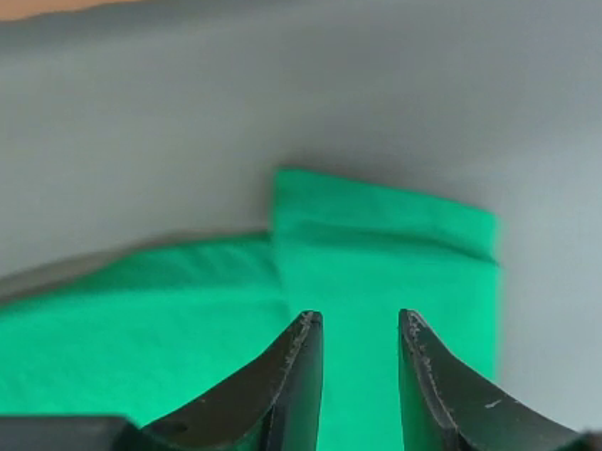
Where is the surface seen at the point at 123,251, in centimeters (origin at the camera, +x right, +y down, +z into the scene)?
(-6.5, 1.0, 21.2)

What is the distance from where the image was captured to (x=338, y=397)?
233 mm

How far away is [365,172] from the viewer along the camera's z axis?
0.226 metres

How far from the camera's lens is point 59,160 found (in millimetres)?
205

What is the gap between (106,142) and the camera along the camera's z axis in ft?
0.678

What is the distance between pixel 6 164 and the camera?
0.662ft

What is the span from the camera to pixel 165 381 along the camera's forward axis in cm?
22.2

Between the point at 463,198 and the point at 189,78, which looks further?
the point at 463,198

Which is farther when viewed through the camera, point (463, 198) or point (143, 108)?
point (463, 198)

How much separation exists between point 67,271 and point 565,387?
0.757ft

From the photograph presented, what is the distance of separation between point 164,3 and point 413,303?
0.145m

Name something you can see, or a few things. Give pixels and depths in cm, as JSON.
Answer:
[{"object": "green sleeve", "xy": [376, 253], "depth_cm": 21.3}]

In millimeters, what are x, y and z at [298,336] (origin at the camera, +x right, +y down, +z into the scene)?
(0, 24, 121)

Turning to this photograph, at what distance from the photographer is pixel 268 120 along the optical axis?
216 millimetres

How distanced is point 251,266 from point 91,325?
0.061m

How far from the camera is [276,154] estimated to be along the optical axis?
0.218 m

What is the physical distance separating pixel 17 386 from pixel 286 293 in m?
0.104

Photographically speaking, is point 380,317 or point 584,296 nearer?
point 380,317
